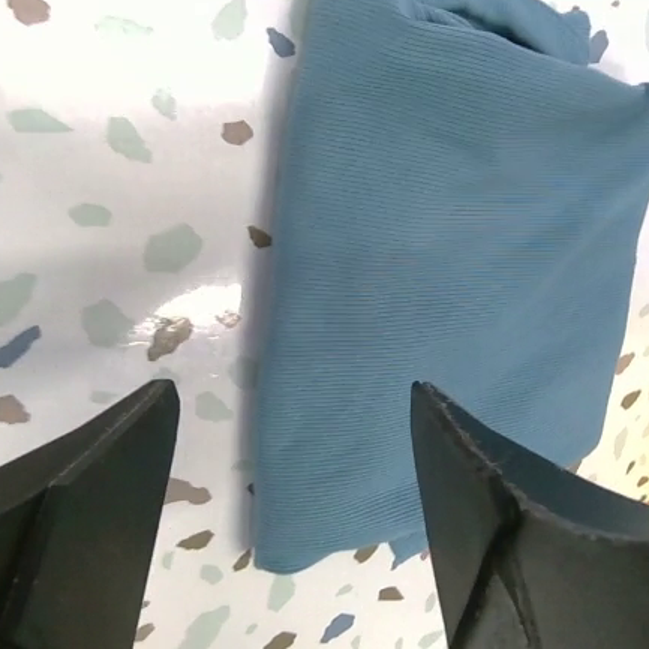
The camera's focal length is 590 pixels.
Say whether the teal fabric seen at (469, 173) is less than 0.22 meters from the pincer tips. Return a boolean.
True
